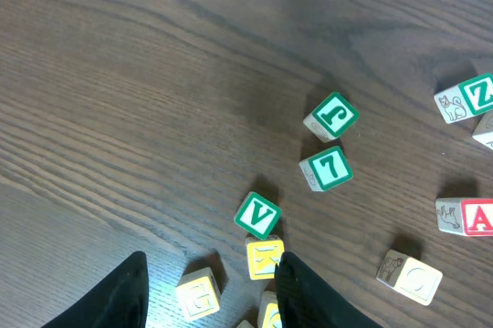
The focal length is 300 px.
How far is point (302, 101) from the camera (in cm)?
28.4
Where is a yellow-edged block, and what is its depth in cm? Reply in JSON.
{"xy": [265, 250], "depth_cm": 24.5}
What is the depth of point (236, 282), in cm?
27.3
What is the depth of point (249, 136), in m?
0.284
